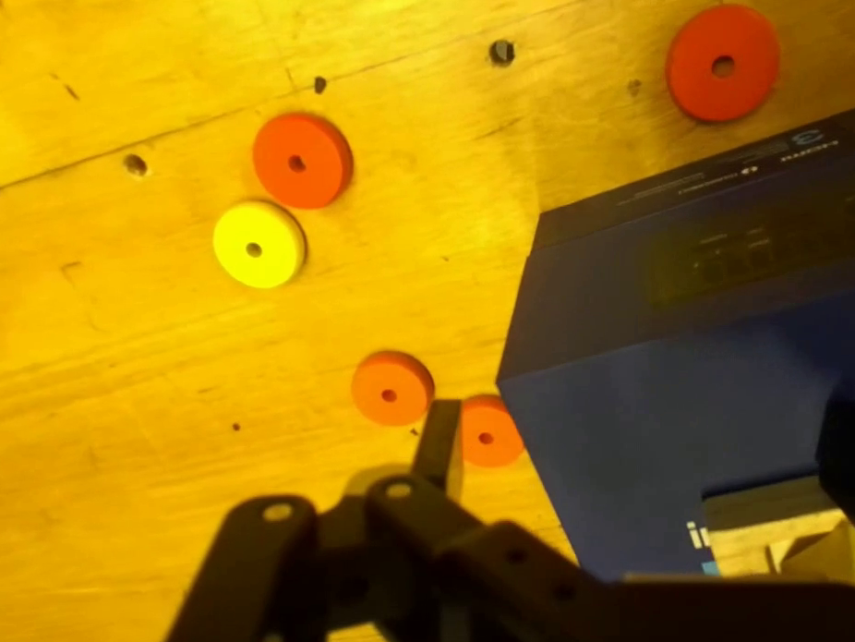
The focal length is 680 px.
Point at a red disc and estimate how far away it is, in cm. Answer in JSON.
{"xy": [723, 54], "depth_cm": 22.6}
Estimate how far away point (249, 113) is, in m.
0.26
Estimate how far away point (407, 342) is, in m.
0.31
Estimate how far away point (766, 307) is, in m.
0.15
